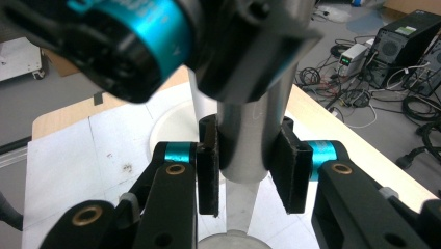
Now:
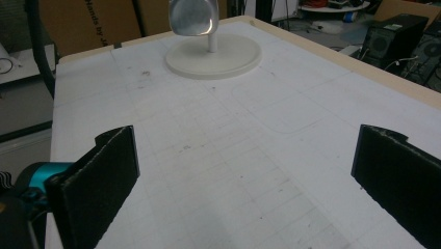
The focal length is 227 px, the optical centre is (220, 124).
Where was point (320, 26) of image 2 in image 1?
[326, 12]
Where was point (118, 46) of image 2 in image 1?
[98, 101]
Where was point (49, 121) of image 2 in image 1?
hidden
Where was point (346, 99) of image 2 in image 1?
hidden
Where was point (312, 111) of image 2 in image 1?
out of view
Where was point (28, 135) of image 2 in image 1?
[18, 149]
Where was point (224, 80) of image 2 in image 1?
hidden
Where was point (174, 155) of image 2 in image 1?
out of view
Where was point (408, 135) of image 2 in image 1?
out of view
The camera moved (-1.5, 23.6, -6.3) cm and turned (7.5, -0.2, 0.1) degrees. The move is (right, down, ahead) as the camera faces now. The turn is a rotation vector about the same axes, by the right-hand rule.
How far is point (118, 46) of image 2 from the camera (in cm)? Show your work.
Match in image 1: (98, 101)
Lens distortion: small
Corrected for the turn = (98, 101) rotated by (-7.5, 0.2, -0.1) degrees = (100, 131)
Parallax in y = 131 - 46 = 85 px
Pixels from centre = 131 - 124 = 7 px
Depth = (focal length * move down - pixels from centre * move ahead) / parallax = (227 * 23.6 - 7 * (-6.3)) / 85 = (5357.2 - (-44.1)) / 85 = 5401.3 / 85 = 63.5 cm
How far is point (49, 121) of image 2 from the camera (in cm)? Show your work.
Match in image 1: hidden, so can't triangulate
Estimated depth: about 132.0 cm
